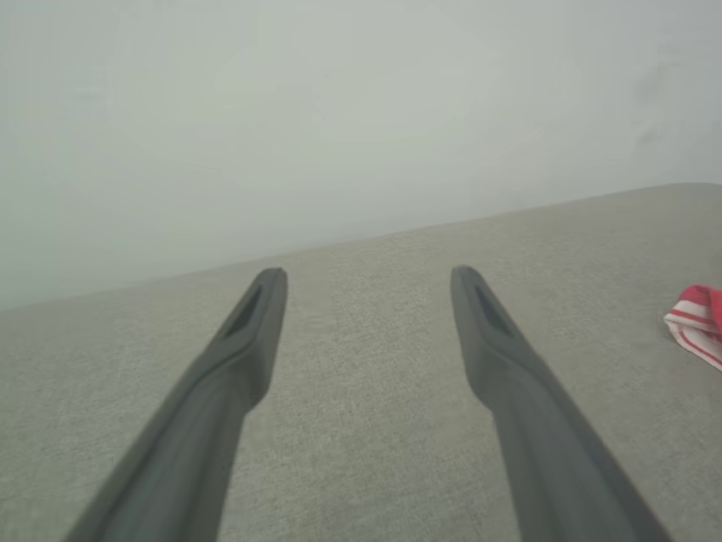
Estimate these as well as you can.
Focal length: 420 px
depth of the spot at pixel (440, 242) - 423 mm
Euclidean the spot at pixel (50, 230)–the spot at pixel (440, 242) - 468 mm
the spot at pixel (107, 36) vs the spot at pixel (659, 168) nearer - the spot at pixel (107, 36)
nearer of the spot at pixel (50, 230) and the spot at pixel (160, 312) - the spot at pixel (160, 312)
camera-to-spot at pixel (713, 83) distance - 691 mm
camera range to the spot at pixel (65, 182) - 496 mm
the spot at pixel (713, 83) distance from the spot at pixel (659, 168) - 175 mm
